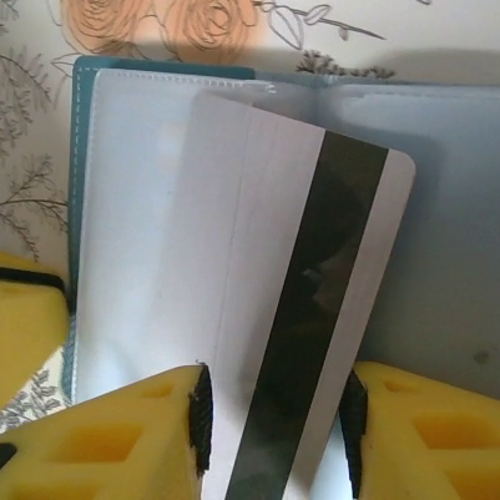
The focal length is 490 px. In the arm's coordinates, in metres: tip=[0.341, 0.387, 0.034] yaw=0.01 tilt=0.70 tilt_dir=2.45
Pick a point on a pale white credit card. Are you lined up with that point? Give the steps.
Pale white credit card: at (294, 276)
Where the gripper would land, going straight down: (279, 385)
Gap right in the image: about 0.004 m
Gap up in the image: about 0.021 m
Image right, in the arm's axes = (cos(yaw), sin(yaw)) = (cos(0.01), sin(0.01)) = (1.000, 0.010)
Image up, in the arm's axes = (-sin(yaw), cos(yaw)) = (-0.010, 1.000)
Move = gap right * image right + gap up * image up = 0.004 * (1.000, 0.010) + 0.021 * (-0.010, 1.000) = (0.004, 0.021) m
New position = tip + move = (0.341, 0.387) + (0.004, 0.021) = (0.345, 0.408) m
Distance to move = sqrt(0.004^2 + 0.021^2) = 0.021 m
Lined up (within 0.02 m)? 0.021 >= 0.02, so no
